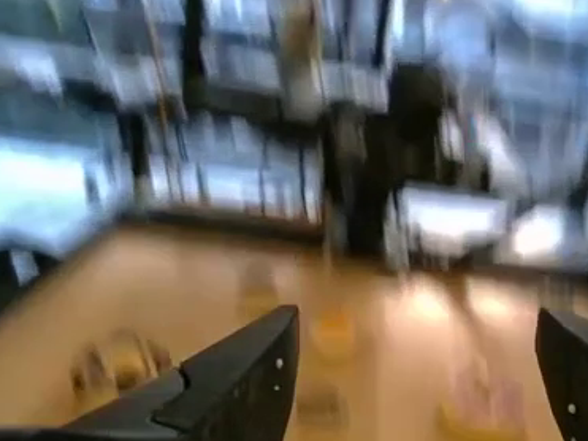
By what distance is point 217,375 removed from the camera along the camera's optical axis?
7.0cm

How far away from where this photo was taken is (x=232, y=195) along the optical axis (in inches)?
35.16

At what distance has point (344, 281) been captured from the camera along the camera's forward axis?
0.69m

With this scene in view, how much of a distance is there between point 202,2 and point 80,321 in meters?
0.75

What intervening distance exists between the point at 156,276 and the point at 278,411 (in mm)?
621

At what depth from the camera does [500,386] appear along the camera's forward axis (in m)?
0.49

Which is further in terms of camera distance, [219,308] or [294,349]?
[219,308]

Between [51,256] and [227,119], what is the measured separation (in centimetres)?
52.2

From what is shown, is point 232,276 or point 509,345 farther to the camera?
point 232,276

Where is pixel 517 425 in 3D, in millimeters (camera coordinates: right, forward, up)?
(205, 441, -190)

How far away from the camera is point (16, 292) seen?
589 mm

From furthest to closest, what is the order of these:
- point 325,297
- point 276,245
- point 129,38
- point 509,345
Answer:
point 129,38 > point 276,245 > point 325,297 > point 509,345

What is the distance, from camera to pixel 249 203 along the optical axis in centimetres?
86.0

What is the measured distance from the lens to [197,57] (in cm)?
109.8

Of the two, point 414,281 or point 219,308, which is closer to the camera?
point 219,308

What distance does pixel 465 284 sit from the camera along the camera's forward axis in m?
0.71

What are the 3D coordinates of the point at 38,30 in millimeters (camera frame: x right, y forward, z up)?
(-1510, 3390, 1137)

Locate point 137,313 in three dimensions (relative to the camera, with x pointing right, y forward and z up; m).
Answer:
(-0.166, 0.585, -0.101)

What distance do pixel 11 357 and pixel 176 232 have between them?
1.054 feet

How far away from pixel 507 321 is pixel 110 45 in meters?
3.23

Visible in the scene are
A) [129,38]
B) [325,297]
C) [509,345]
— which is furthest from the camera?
[129,38]

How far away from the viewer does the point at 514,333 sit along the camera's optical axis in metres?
0.60

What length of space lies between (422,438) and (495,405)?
9.0 cm
